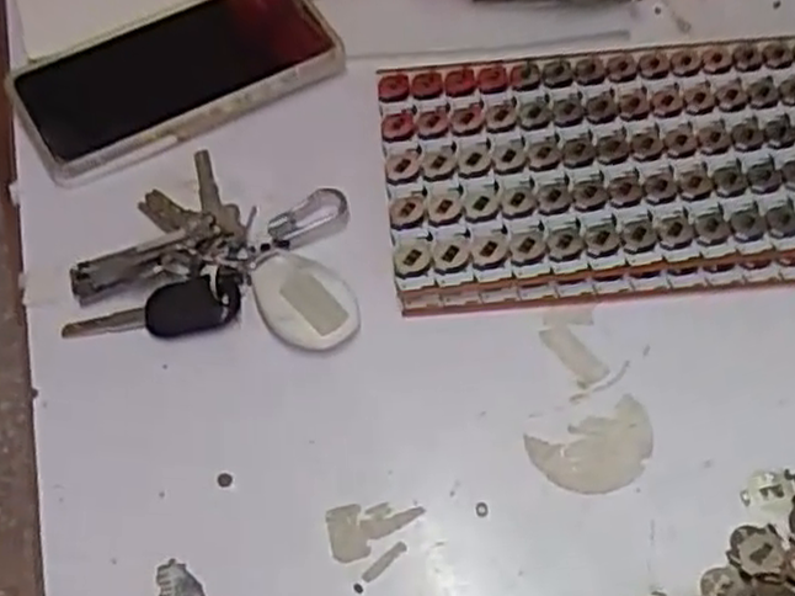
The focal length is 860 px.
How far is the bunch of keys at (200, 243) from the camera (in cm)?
41.6
